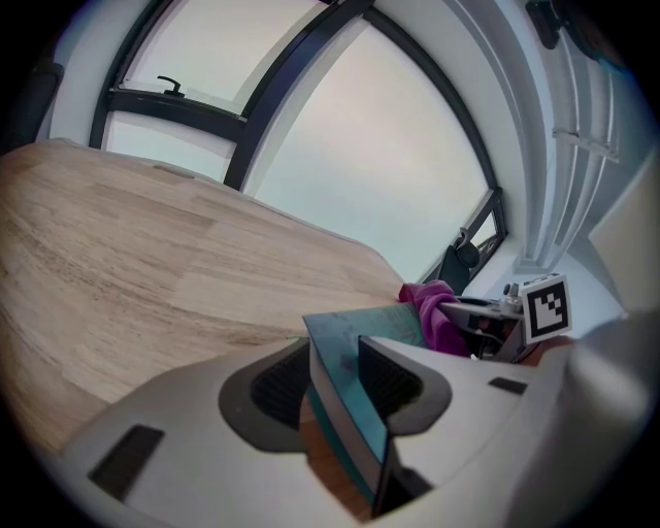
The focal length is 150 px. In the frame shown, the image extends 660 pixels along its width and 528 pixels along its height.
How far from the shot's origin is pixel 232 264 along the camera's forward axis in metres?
0.159

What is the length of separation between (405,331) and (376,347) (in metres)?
0.085

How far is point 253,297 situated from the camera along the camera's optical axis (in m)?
0.143

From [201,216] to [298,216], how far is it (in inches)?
24.84

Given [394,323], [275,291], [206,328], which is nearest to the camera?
[206,328]

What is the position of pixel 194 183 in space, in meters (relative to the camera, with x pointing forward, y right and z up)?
(0.247, -0.292, 0.171)

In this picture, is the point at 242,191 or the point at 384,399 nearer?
the point at 384,399

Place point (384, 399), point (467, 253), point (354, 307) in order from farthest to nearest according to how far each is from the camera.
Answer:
point (467, 253), point (354, 307), point (384, 399)

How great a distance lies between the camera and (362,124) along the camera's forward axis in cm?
57.5

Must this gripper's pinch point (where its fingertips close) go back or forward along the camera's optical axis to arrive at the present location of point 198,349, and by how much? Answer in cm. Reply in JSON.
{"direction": "back", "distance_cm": 3.0}

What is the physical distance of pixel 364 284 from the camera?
30.1 cm

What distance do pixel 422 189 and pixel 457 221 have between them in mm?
527

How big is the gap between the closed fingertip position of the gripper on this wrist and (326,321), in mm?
15

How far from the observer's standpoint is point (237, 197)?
0.998ft

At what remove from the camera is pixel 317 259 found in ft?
0.911

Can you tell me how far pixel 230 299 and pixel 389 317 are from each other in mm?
154

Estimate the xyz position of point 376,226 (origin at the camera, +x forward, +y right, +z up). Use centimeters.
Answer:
(92.8, 28.7, 22.5)

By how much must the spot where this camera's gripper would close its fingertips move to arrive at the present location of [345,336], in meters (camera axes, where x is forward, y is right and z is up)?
(0.002, 0.004, -0.004)

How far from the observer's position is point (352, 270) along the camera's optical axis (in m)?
0.320

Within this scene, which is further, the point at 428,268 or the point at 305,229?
the point at 428,268

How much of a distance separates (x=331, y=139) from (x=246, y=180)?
42.9 centimetres

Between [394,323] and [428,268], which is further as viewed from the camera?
[428,268]

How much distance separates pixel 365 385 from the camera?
86mm

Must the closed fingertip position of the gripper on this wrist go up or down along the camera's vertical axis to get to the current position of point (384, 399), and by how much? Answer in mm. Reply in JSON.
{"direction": "down", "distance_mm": 22}

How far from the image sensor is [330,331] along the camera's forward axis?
11.0 centimetres

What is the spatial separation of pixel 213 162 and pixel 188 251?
0.659m

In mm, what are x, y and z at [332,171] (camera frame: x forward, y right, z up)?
(692, 9, 443)
